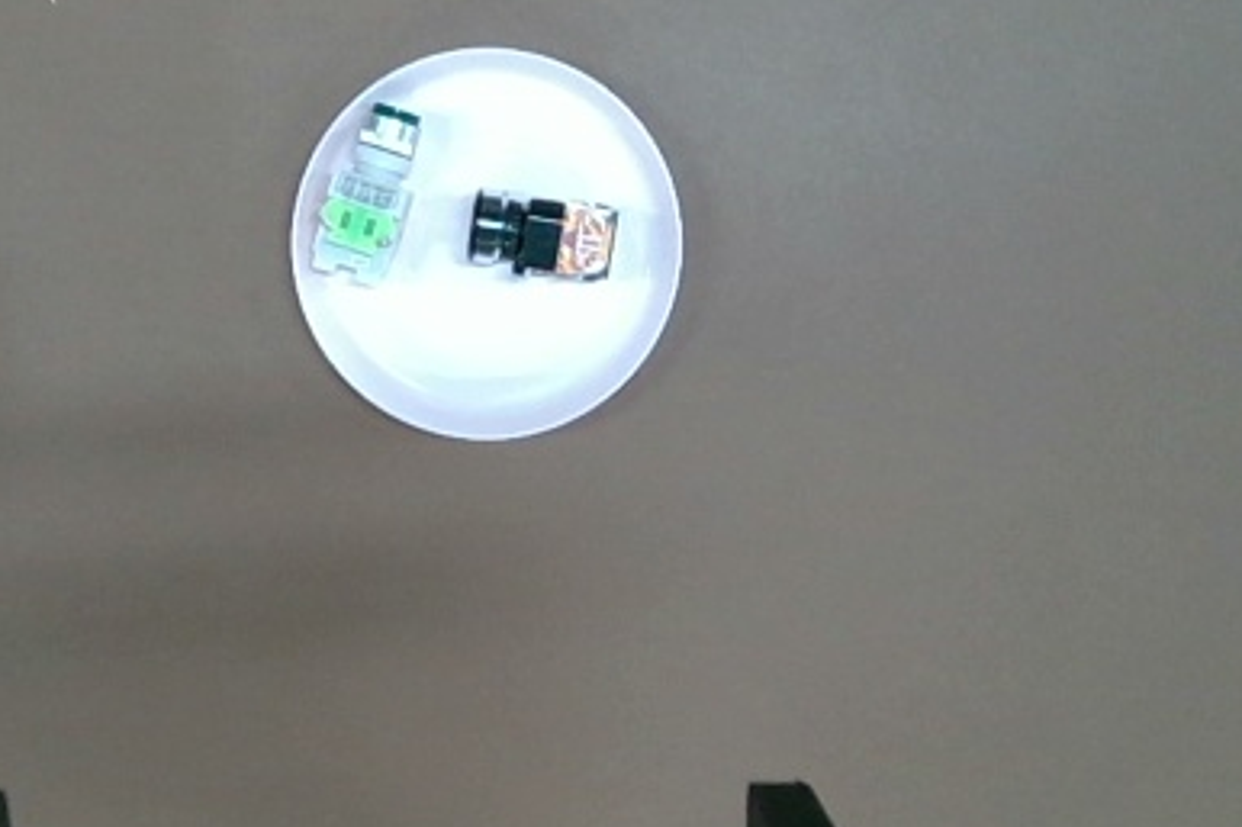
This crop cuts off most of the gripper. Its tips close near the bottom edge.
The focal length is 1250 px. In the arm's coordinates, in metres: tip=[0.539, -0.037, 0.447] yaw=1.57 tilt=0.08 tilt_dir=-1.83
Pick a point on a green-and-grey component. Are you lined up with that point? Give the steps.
Green-and-grey component: pixel (365, 207)
Spot straight below the gripper: (505, 390)
Gap right in the picture ≈ -0.063 m
Gap up in the picture ≈ 0.089 m
Picture right, in the arm's axes = (cos(yaw), sin(yaw)) = (cos(1.57), sin(1.57)) = (0.001, 1.000)
Picture up, in the arm's axes = (-sin(yaw), cos(yaw)) = (-1.000, 0.001)
Move = gap right × picture right + gap up × picture up = -0.063 × (0.001, 1.000) + 0.089 × (-1.000, 0.001) = (-0.089, -0.063) m
New position = tip + move = (0.539, -0.037) + (-0.089, -0.063) = (0.450, -0.100) m
Length of the move = √((-0.089)² + (-0.063)²) = 0.109 m
Lined up (within 0.02 m)? 0.109 ≥ 0.02, so no
